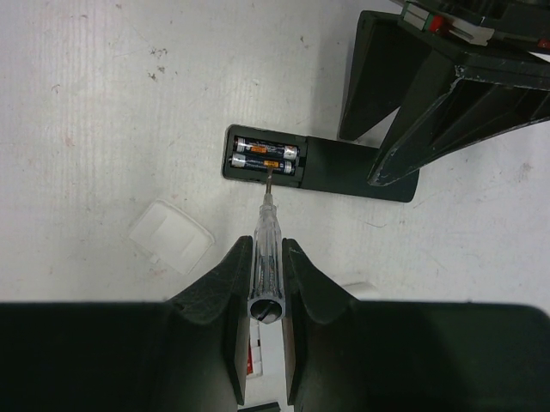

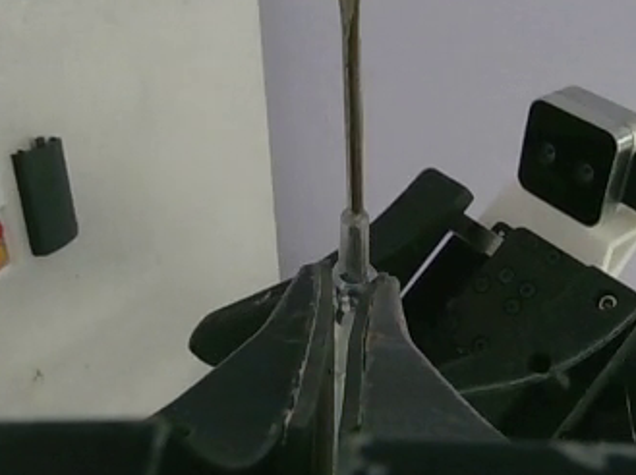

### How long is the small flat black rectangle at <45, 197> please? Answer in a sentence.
At its longest, the small flat black rectangle at <45, 197> measures roughly 58 millimetres.

